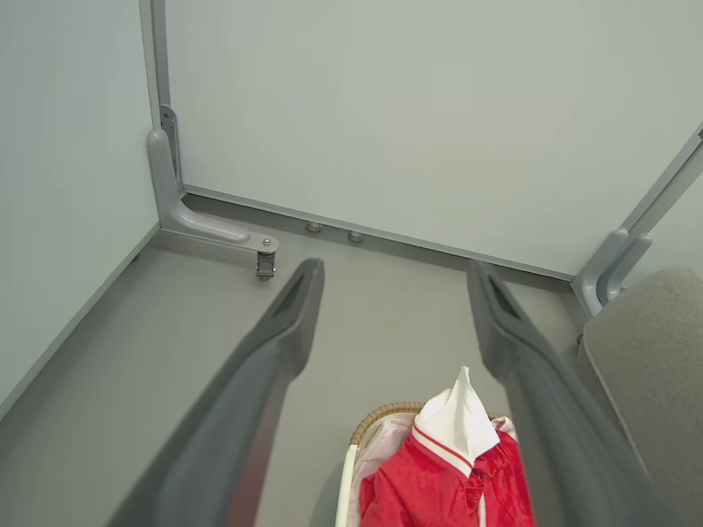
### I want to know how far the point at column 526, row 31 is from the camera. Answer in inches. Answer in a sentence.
The point at column 526, row 31 is at a depth of 20.6 inches.

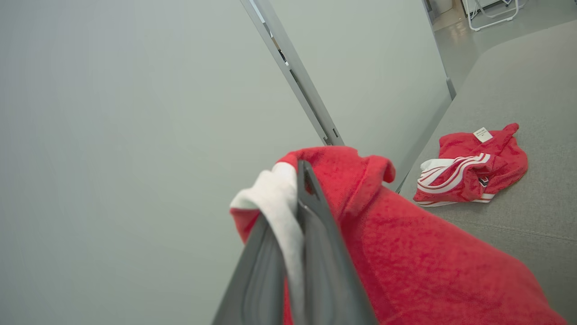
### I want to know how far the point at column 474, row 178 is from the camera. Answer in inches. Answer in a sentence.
The point at column 474, row 178 is at a depth of 15.2 inches.

